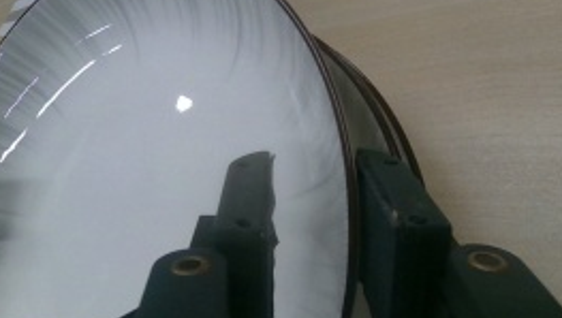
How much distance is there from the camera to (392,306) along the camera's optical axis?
73mm

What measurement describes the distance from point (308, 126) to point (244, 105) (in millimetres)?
41

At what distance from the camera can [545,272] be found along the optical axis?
11.7cm

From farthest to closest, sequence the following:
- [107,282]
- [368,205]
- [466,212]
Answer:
[107,282]
[466,212]
[368,205]

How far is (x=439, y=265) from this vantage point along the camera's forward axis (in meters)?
0.071

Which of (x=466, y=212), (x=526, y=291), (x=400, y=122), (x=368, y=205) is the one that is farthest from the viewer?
(x=400, y=122)

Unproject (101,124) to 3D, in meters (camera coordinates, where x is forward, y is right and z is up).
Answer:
(0.195, -0.076, 0.015)

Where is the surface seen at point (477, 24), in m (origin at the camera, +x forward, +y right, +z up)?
(0.149, 0.063, 0.043)

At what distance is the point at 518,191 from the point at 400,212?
2.81 inches

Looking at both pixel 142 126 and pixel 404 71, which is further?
pixel 142 126

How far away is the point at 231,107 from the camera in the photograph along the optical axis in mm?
165

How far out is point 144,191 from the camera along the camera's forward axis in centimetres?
18.3

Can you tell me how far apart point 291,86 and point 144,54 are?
80 millimetres

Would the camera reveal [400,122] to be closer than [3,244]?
Yes

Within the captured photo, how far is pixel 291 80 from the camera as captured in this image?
5.28 inches

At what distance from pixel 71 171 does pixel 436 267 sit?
169 mm

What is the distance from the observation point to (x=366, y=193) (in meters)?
0.085

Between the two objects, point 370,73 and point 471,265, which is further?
point 370,73

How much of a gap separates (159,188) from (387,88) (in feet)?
0.307

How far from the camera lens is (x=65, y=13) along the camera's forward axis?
0.183 metres

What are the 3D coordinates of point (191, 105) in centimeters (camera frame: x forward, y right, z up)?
(17.8, -3.5, 2.1)

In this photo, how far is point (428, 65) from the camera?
0.153 meters
